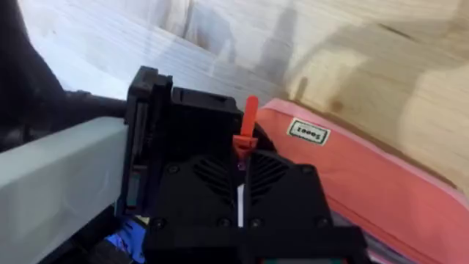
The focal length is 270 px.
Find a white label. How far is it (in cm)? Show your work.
Location: (307, 130)
Endpoints: (289, 125), (327, 138)
Apparent size = √((327 − 289)² + (138 − 125)²) = 40 px
Actual size ≈ 3.8 cm
Depth = focal length × actual size ÷ apparent size = 270 × 3.8 ÷ 40 = 25.6 cm
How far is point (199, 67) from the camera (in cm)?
33.2
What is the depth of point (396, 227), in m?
0.235
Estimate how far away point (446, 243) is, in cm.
22.6
